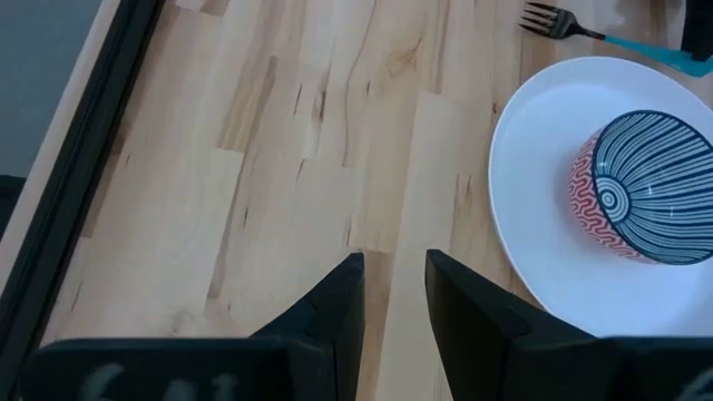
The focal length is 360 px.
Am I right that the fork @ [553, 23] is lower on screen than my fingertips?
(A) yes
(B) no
(B)
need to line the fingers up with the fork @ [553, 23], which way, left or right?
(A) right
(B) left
(A)
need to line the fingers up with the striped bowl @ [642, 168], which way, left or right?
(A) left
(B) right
(B)
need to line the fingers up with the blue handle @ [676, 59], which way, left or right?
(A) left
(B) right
(B)
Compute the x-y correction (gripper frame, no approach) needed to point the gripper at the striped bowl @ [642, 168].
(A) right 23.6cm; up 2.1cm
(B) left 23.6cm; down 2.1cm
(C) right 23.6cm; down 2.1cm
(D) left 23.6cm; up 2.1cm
(C)
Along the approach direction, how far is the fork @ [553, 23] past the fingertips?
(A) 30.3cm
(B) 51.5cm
(A)
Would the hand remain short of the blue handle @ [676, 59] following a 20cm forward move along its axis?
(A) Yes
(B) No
(A)
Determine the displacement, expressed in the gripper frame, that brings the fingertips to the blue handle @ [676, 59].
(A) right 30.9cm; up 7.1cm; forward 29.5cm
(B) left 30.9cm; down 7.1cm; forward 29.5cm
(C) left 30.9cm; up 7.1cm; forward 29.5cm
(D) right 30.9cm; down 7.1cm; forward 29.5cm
(A)
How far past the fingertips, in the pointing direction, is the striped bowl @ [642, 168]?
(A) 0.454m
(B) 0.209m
(B)
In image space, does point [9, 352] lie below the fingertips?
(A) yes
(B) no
(A)
